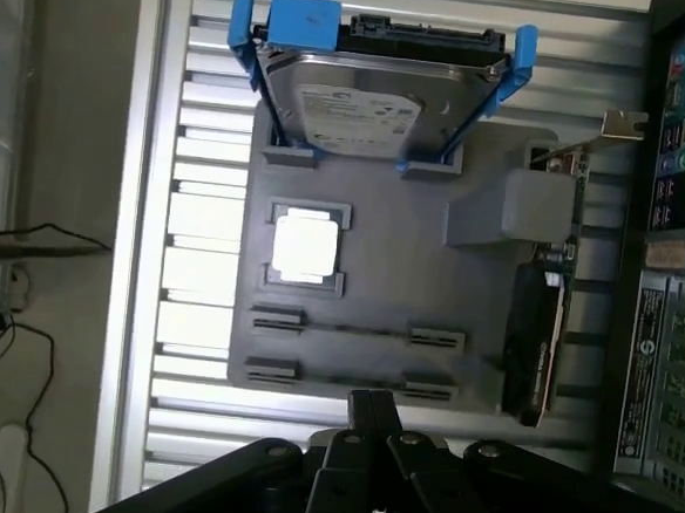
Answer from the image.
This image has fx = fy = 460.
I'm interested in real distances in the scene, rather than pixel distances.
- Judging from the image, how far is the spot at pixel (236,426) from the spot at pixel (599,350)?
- ~10.7 in
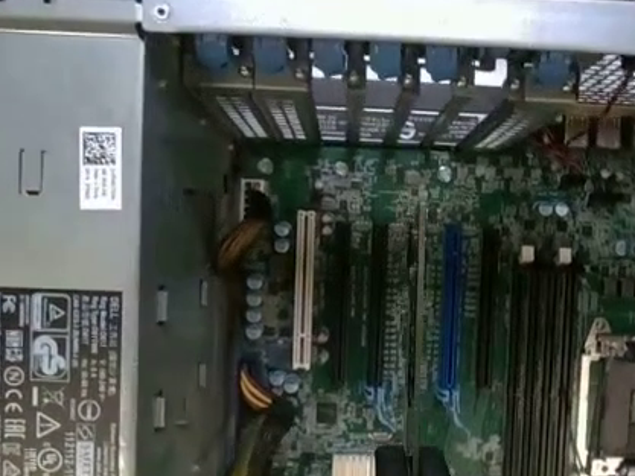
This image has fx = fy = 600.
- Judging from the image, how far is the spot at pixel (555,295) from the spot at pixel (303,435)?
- ~6.4 in
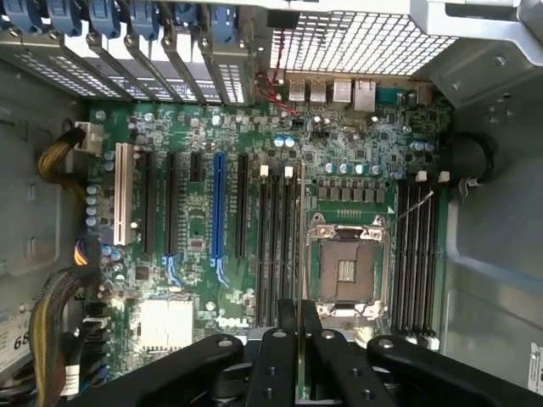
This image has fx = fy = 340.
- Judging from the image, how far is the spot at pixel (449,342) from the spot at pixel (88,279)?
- ~11.9 in
